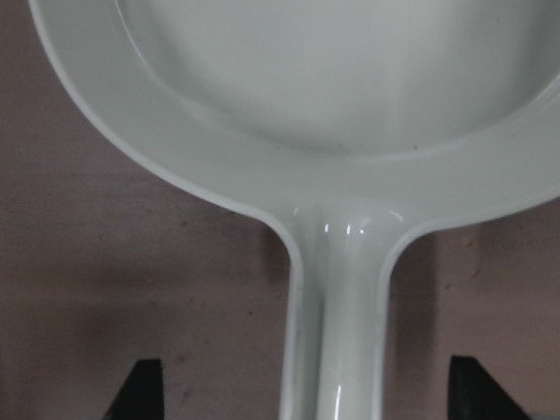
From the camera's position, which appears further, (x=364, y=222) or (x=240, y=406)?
(x=240, y=406)

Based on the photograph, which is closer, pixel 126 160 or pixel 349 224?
pixel 349 224

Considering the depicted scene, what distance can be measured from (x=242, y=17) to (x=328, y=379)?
141 millimetres

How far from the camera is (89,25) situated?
0.547 feet

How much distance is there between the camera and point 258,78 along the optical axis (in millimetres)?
195

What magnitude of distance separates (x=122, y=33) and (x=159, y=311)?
0.125 m

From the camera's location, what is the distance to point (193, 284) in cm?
21.9

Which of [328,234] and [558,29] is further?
[558,29]

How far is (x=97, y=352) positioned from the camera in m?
0.230

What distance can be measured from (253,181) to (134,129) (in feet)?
0.143

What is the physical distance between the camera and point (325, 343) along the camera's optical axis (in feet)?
0.477

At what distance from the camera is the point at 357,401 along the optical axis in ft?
0.481

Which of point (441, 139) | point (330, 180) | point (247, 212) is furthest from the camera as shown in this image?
point (441, 139)

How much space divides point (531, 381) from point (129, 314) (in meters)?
0.188

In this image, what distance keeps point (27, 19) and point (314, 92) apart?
12.8cm

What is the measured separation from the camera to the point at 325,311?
145 millimetres

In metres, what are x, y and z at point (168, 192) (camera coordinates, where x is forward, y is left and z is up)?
(0.211, 0.050, 0.008)

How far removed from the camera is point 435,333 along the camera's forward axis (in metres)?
0.216

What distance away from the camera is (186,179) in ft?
0.472

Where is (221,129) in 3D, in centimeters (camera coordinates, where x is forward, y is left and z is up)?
(19.9, 2.5, 3.4)

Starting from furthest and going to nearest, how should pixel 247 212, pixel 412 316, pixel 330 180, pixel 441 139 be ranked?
pixel 412 316 → pixel 441 139 → pixel 330 180 → pixel 247 212

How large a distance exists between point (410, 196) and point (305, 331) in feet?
0.183

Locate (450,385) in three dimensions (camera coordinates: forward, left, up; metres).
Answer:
(0.147, -0.052, -0.054)
